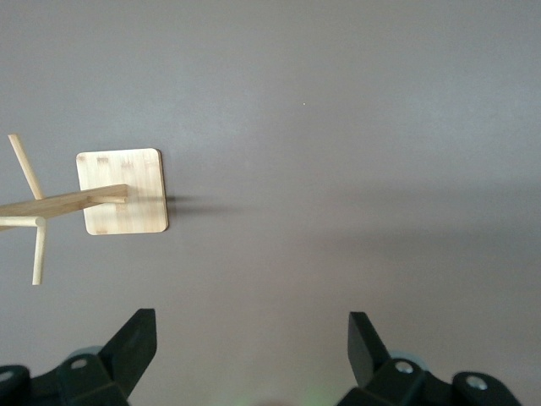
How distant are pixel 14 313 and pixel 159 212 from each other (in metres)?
0.391

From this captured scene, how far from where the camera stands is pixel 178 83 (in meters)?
0.597

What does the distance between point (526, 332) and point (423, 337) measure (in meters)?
0.200

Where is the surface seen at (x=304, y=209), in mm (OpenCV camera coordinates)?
(60, 5, 625)

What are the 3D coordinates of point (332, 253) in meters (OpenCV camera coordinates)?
(0.115, 0.091, 0.636)

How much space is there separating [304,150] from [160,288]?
39.7cm

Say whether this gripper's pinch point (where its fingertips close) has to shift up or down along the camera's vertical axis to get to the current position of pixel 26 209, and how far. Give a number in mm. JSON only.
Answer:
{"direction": "up", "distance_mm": 59}

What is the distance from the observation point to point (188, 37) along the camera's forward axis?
0.584m

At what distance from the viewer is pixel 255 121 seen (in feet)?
1.977

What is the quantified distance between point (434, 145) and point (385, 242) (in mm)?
201

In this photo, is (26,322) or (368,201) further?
(26,322)

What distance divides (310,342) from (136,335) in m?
0.598

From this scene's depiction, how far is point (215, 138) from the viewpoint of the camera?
61.0cm

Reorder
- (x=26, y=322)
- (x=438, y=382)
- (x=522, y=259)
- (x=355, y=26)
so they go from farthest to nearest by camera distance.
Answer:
(x=26, y=322) > (x=522, y=259) > (x=355, y=26) > (x=438, y=382)

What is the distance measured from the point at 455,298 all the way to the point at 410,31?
1.660 feet

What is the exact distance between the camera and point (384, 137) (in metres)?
0.599

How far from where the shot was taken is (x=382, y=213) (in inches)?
24.44

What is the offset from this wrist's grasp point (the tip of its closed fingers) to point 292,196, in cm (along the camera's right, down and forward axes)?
(4.6, -8.1, 45.8)

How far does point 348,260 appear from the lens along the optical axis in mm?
638

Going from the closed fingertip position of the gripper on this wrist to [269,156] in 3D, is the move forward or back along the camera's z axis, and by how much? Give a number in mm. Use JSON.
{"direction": "forward", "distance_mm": 447}

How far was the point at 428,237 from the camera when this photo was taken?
624mm

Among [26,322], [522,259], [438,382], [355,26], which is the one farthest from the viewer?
[26,322]

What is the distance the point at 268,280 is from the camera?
25.58 inches

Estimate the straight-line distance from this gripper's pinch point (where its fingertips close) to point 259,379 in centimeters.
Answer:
60.2

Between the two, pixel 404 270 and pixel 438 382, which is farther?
pixel 404 270

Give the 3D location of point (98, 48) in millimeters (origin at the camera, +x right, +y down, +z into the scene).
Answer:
(-319, -288, 593)

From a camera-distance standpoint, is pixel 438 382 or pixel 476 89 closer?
pixel 438 382
